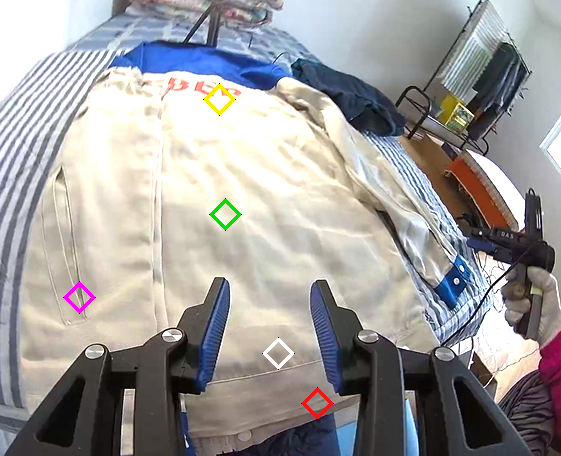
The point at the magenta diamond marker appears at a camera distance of 0.165 m.
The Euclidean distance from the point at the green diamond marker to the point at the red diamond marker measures 0.223 m.
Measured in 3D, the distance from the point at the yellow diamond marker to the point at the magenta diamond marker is 0.420 m.
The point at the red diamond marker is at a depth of 0.202 m.
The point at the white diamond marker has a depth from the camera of 0.217 m.
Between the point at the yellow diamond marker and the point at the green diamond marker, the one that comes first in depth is the point at the green diamond marker.
